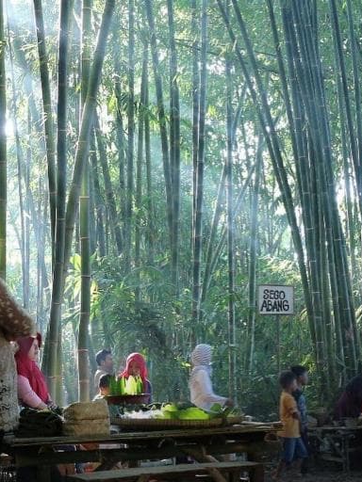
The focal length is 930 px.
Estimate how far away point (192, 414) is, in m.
3.75
